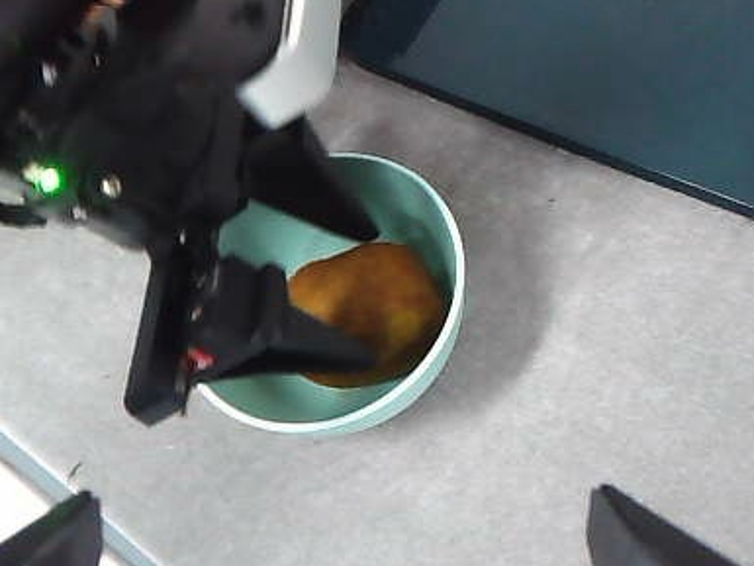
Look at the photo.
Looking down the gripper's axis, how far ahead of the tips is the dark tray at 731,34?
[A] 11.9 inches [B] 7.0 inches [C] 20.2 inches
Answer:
[A]
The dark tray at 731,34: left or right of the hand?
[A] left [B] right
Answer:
[B]
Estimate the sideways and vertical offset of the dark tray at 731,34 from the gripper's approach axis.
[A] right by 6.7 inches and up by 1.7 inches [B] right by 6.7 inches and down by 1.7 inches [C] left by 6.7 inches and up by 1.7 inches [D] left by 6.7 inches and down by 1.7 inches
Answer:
[A]
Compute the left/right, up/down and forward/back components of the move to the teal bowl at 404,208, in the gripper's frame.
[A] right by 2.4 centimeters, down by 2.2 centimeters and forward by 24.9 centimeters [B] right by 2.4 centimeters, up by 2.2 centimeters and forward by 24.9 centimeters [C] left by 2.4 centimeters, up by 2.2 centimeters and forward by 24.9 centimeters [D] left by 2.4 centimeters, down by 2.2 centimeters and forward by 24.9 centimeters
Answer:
[A]
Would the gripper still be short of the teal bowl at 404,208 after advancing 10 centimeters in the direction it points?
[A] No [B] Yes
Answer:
[B]
